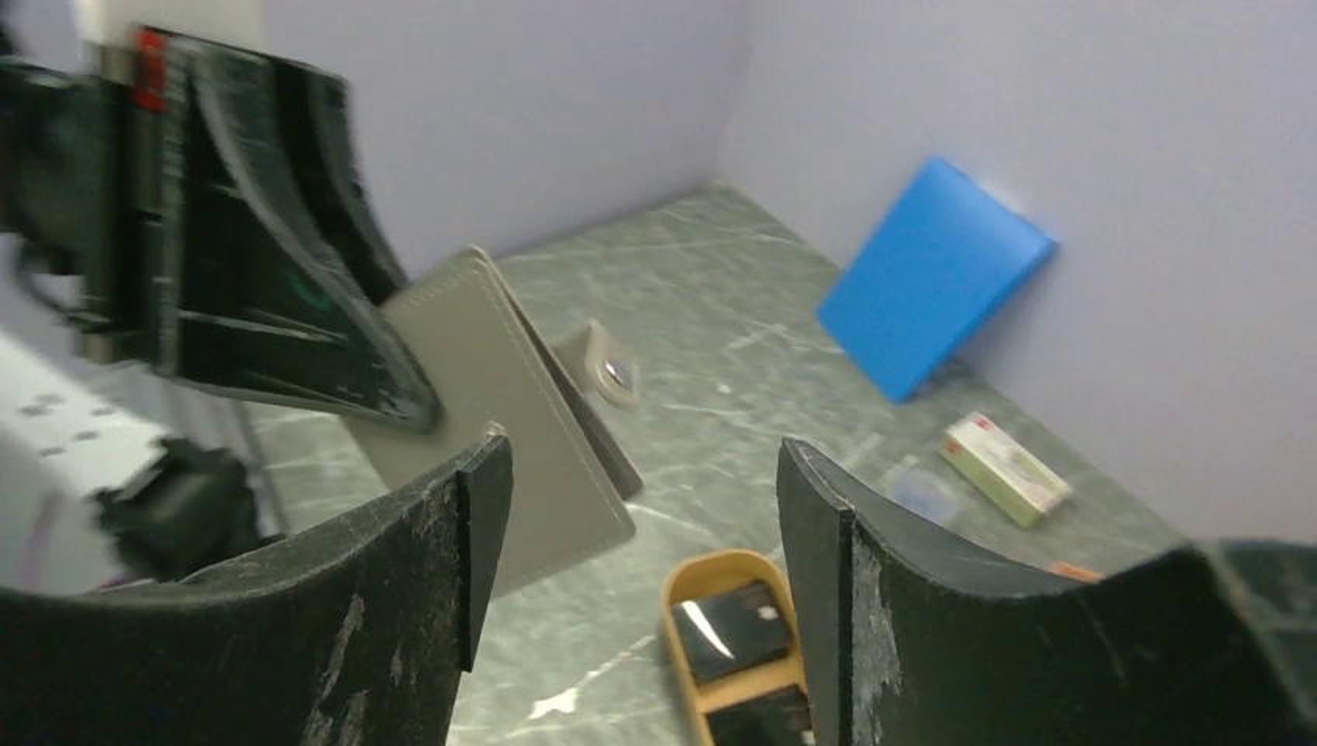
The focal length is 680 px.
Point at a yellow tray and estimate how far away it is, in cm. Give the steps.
Pixel: (715, 574)
Opposite edges: (709, 553), (752, 698)
Size in the image = sqrt((752 - 709)**2 + (698 - 553)**2) = 151 px
Actual size ~ 11.3 cm
Depth = focal length * actual size / size in the image = 680 * 11.3 / 151 = 50.9 cm
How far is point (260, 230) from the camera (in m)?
0.203
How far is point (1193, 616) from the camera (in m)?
0.035
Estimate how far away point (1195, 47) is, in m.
0.518
